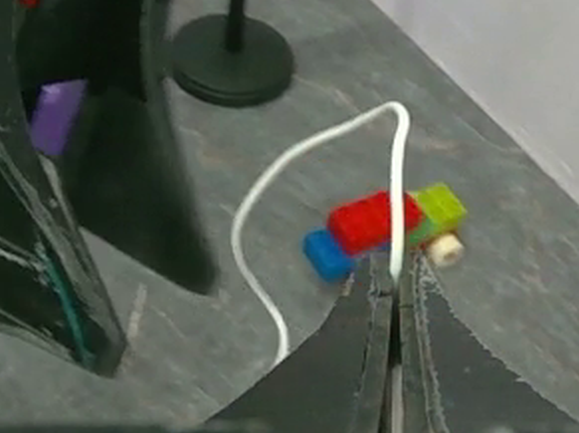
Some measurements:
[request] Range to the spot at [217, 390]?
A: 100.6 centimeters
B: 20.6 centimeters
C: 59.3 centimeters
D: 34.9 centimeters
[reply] C: 59.3 centimeters
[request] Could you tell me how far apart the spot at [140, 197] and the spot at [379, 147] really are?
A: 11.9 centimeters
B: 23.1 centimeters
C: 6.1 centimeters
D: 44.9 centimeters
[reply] D: 44.9 centimeters
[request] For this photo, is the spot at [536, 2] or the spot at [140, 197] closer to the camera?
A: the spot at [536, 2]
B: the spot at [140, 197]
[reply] B: the spot at [140, 197]
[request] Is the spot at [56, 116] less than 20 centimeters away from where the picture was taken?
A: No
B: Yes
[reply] A: No
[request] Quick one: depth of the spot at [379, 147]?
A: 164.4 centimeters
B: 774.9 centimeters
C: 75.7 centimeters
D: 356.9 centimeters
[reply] C: 75.7 centimeters
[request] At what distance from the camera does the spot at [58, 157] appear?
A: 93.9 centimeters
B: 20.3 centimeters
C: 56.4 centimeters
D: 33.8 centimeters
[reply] D: 33.8 centimeters
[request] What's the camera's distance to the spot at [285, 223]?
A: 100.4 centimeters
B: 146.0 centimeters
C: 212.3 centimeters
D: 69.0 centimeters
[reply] D: 69.0 centimeters
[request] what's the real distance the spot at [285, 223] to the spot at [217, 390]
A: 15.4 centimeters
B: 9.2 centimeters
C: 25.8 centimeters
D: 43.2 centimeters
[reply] A: 15.4 centimeters
